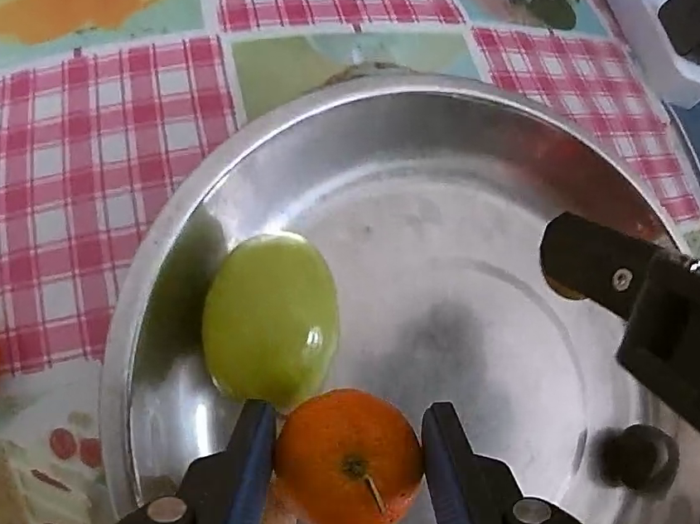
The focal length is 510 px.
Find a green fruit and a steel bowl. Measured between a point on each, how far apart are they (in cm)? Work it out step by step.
Green fruit: pixel (272, 305), depth ≈ 13.2 cm
Steel bowl: pixel (427, 185), depth ≈ 19.1 cm
Gap in the image plane ≈ 6.7 cm
Depth gap = 19.1 − 13.2 = 5.9 cm
Total distance = √(gap in the image plane² + depth gap²) = √(6.7² + 5.9²) = 8.9 cm
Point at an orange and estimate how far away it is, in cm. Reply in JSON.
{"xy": [345, 450], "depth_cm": 11.1}
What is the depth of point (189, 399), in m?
0.145
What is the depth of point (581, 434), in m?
0.181
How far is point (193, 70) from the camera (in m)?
0.185
